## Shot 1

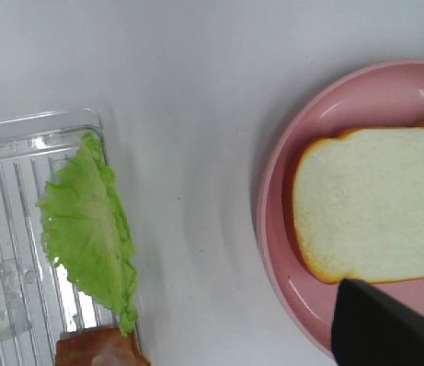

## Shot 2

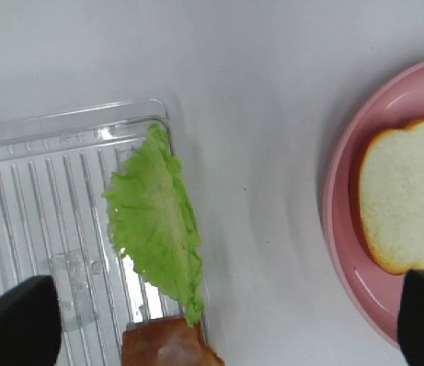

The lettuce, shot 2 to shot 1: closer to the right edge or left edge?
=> Left edge.
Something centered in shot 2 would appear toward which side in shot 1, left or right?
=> Left.
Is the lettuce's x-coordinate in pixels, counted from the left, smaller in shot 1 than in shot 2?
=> Yes.
